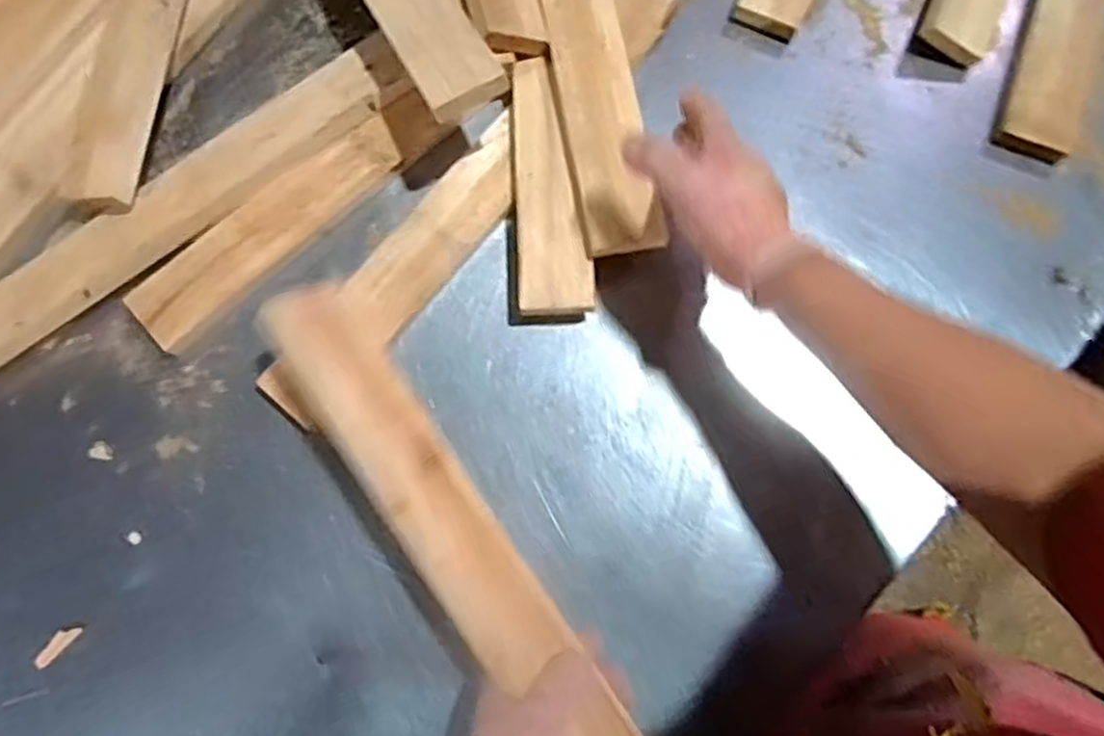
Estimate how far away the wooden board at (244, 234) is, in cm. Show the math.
Opposite edges: (144, 329), (391, 133)
Actual span: about 26.3 cm
Span in the image = sqrt((391 - 144)^2 + (329 - 133)^2) = 315 px
Focal length: about 730 px
Depth = focal length * actual span / span in the image = 730 * 26.3 / 315 = 60.9 cm
